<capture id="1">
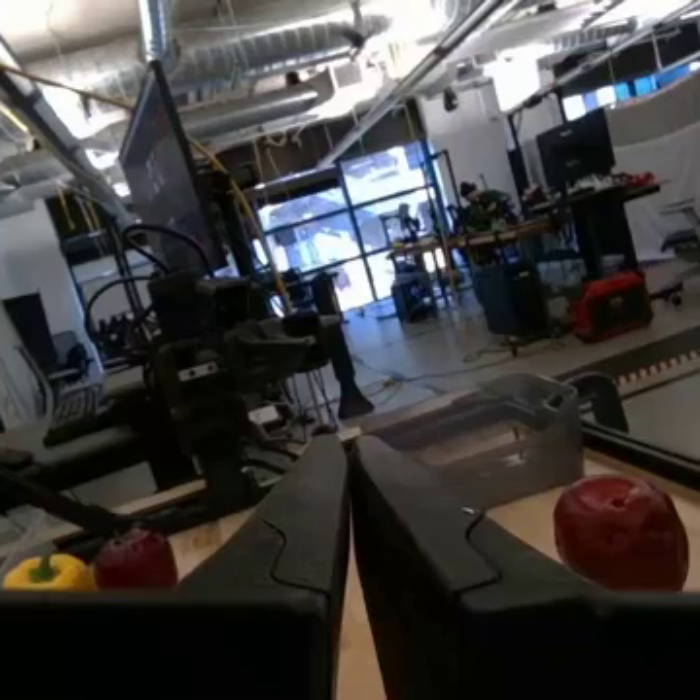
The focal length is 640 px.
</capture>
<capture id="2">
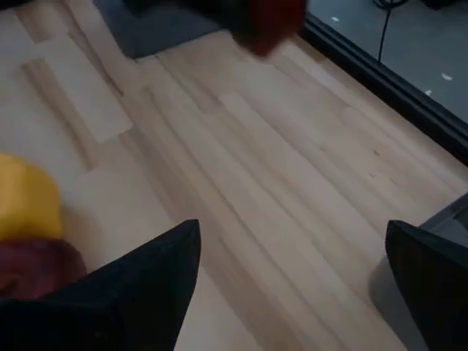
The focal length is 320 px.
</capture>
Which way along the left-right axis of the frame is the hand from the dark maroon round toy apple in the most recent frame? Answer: Right
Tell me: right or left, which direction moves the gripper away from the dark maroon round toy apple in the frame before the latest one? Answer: Left
